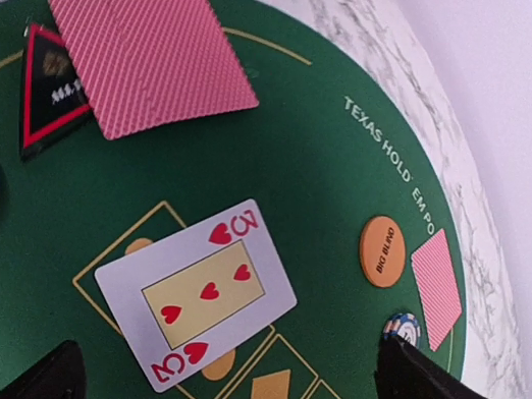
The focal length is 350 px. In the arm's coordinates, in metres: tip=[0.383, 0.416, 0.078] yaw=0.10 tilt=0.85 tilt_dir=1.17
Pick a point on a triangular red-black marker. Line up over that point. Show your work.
Triangular red-black marker: at (55, 108)
Going straight down, the gripper lands at: (167, 336)
Error right in the image ≈ -0.057 m
Error up in the image ≈ 0.093 m
Image right, in the arm's axes = (cos(yaw), sin(yaw)) = (cos(0.10), sin(0.10)) = (0.995, 0.100)
Image up, in the arm's axes = (-sin(yaw), cos(yaw)) = (-0.100, 0.995)
Move = error right × image right + error up × image up = -0.057 × (0.995, 0.100) + 0.093 × (-0.100, 0.995) = (-0.066, 0.087) m
Target = tip + move = (0.383, 0.416) + (-0.066, 0.087) = (0.317, 0.503) m
Length of the move = √((-0.066)² + 0.087²) = 0.109 m
Lined up before moving (within 0.02 m)? 0.109 ≥ 0.02, so no
